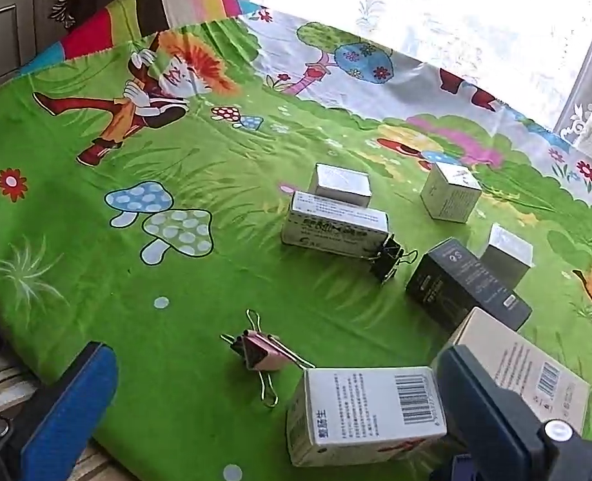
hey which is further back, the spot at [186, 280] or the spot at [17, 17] the spot at [17, 17]
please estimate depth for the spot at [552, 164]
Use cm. 48.3cm
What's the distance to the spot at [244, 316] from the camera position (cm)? 24.1cm
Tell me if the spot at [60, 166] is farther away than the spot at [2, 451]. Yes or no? yes
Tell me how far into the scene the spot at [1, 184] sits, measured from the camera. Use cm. 25.6cm
